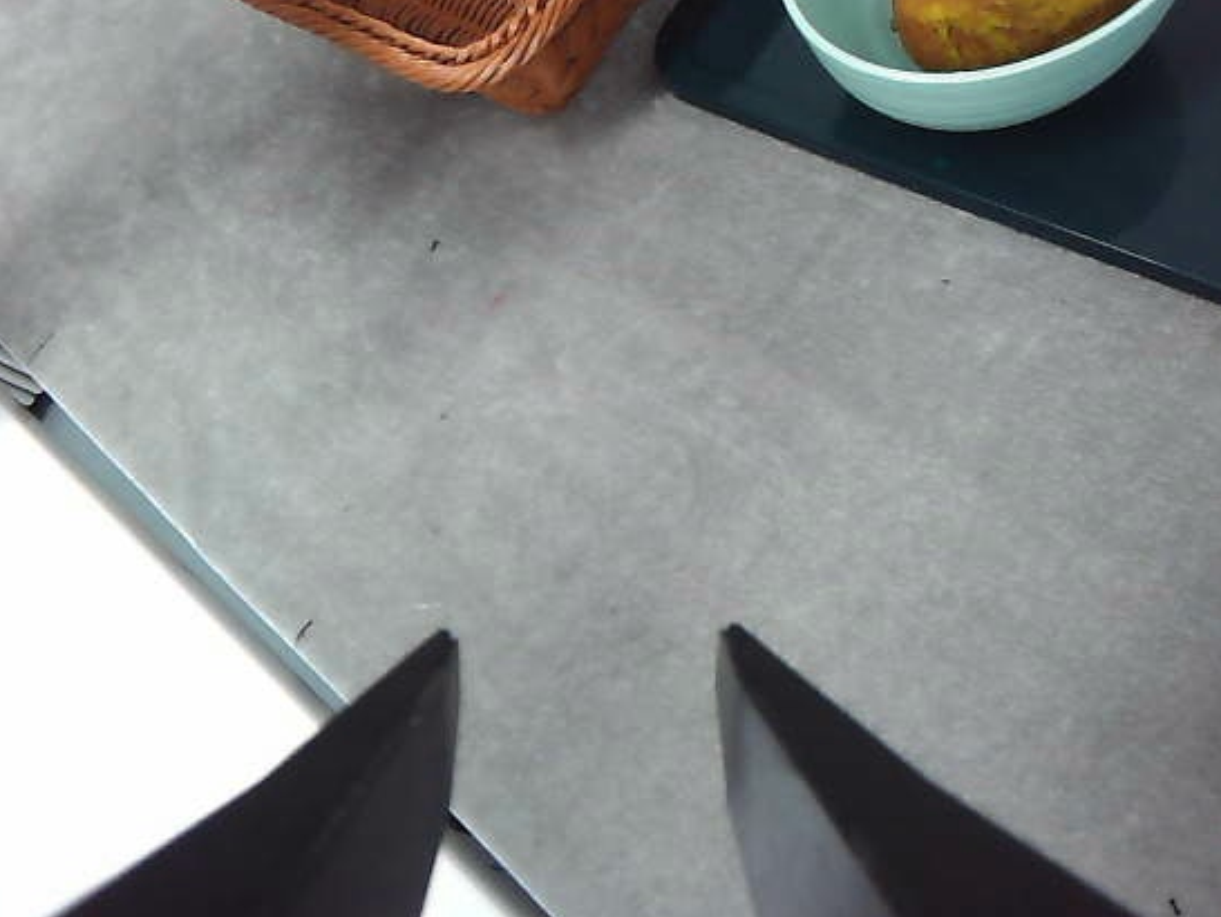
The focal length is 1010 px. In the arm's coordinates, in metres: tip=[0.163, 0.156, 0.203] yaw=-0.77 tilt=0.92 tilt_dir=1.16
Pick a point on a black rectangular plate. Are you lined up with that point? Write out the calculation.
Black rectangular plate: pixel (1155, 177)
Spot straight below the gripper: (865, 813)
Offset right in the image ≈ 0.107 m
Offset up in the image ≈ 0.172 m
Image right, in the arm's axes = (cos(yaw), sin(yaw)) = (cos(-0.77), sin(-0.77)) = (0.718, -0.696)
Image up, in the arm's axes = (-sin(yaw), cos(yaw)) = (0.696, 0.718)
Move = offset right × image right + offset up × image up = 0.107 × (0.718, -0.696) + 0.172 × (0.696, 0.718) = (0.197, 0.049) m
Target = tip + move = (0.163, 0.156) + (0.197, 0.049) = (0.360, 0.205) m
Length of the move = √(0.197² + 0.049²) = 0.203 m
Lined up (within 0.02 m)? 0.203 ≥ 0.02, so no
